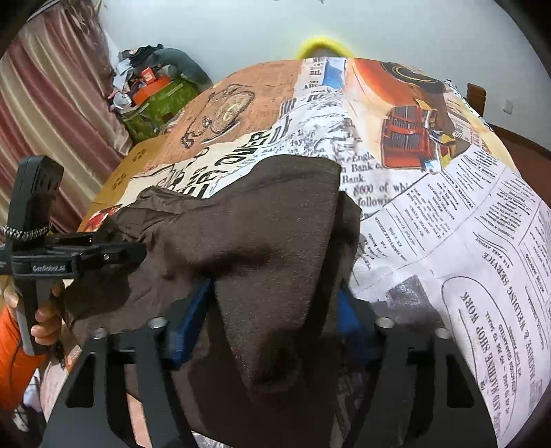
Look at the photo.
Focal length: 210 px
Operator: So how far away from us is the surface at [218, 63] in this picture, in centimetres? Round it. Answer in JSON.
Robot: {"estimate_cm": 116}
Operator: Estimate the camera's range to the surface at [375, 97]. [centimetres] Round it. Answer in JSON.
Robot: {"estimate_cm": 31}
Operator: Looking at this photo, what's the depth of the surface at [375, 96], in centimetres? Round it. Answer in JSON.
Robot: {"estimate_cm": 31}
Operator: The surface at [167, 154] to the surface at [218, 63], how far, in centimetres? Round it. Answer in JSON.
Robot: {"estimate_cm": 120}
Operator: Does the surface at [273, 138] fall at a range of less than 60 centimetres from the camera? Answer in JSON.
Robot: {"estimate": true}
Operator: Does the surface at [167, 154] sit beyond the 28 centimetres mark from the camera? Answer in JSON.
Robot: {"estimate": true}
